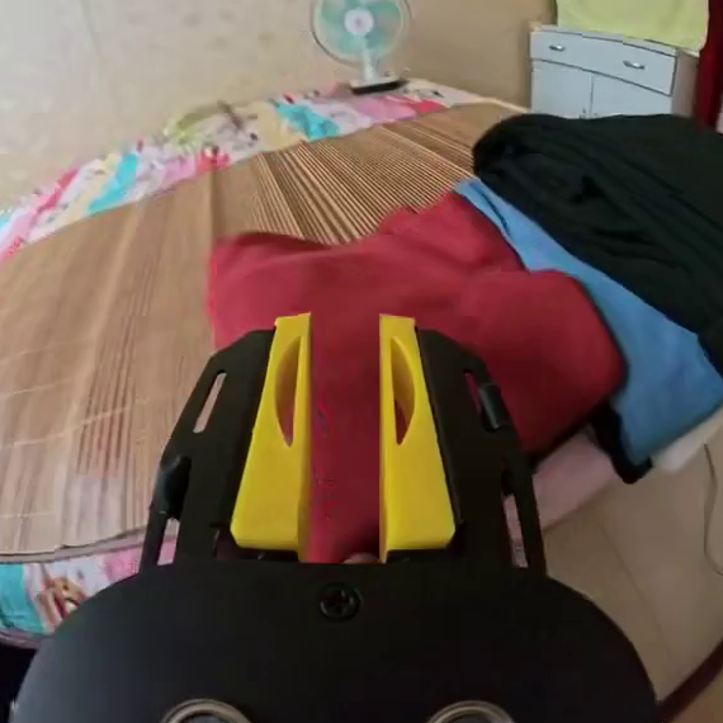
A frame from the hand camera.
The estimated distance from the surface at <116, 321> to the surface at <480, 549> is 54 centimetres.
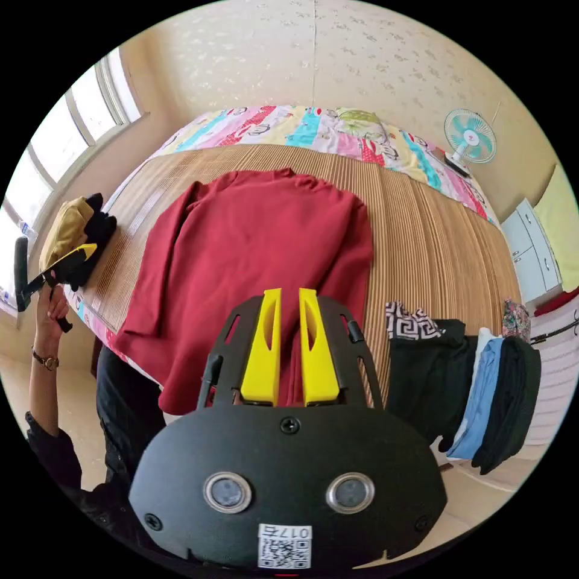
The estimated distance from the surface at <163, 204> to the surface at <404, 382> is 87 centimetres.
